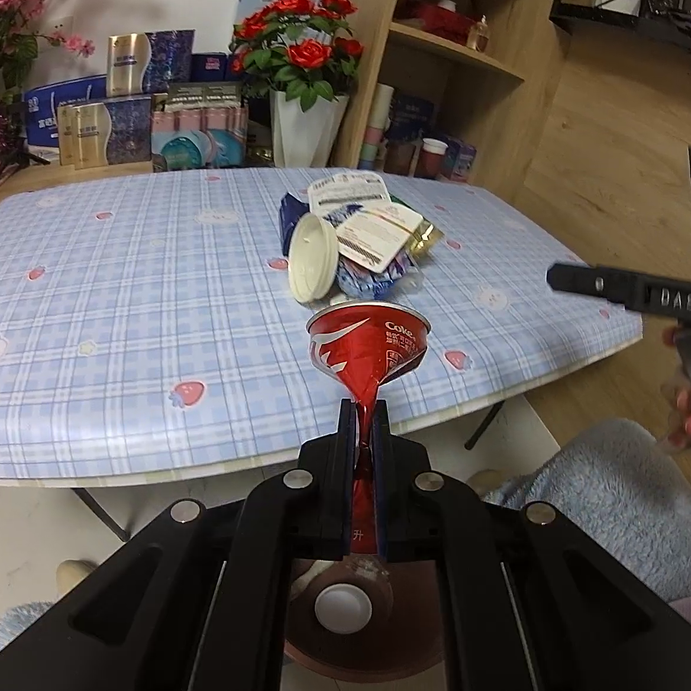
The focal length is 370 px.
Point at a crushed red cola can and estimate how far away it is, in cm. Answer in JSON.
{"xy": [364, 345], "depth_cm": 13.2}
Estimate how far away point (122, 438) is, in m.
0.222
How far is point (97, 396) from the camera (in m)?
0.233
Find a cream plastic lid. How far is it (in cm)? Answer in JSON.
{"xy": [312, 257], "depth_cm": 36.5}
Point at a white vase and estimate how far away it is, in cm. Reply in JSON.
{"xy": [305, 136], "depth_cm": 71.1}
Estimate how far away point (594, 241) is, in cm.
77.0
